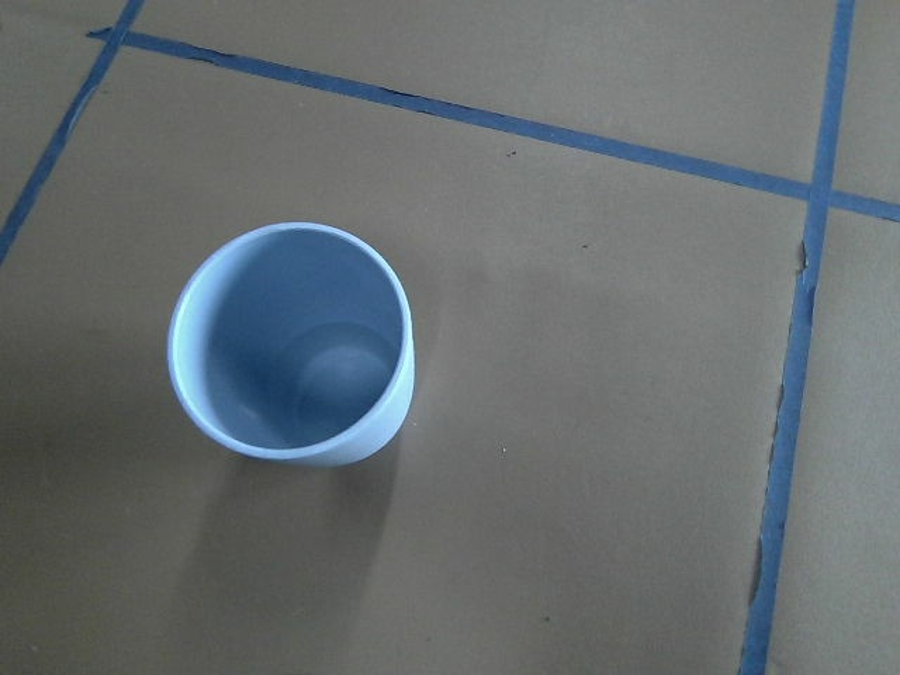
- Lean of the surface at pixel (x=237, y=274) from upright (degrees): 1
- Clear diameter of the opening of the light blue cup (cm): 8
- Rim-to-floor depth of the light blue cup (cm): 9
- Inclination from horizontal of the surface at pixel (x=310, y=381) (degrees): 9
